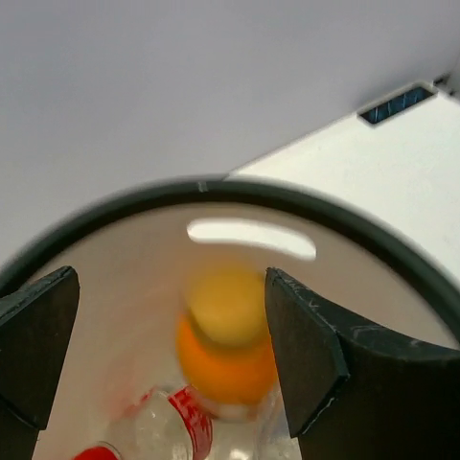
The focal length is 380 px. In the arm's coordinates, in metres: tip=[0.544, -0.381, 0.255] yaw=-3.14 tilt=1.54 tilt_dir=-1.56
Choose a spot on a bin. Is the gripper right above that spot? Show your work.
Bin: at (129, 248)
Going straight down, the gripper lands at: (222, 412)
Error right in the image ≈ -0.024 m
Error up in the image ≈ 0.029 m
Image right, in the arm's axes = (cos(yaw), sin(yaw)) = (cos(-3.14), sin(-3.14)) = (-1.000, -0.002)
Image up, in the arm's axes = (-sin(yaw), cos(yaw)) = (0.002, -1.000)
Move = error right · image right + error up · image up = -0.024 · (-1.000, -0.002) + 0.029 · (0.002, -1.000) = (0.024, -0.029) m
Goal = tip + move = (0.544, -0.381) + (0.024, -0.029) = (0.568, -0.410) m
Distance to move = √(0.024² + (-0.029)²) = 0.038 m
Lined up (within 0.02 m)? 0.038 ≥ 0.02, so no
